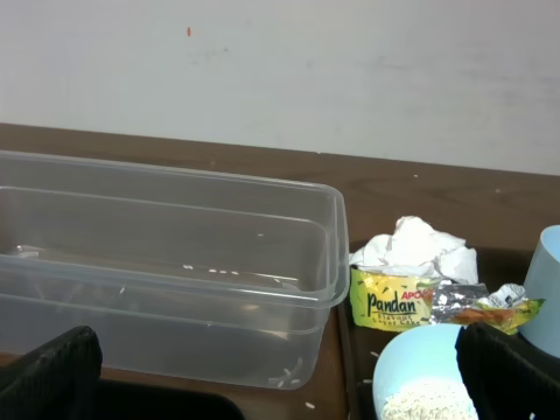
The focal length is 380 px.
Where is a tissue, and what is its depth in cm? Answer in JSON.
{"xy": [421, 252], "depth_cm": 35.3}
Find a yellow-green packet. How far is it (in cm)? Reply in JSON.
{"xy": [390, 298], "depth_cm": 32.2}
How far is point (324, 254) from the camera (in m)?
0.287
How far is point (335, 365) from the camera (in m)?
0.274
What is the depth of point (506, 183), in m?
0.562
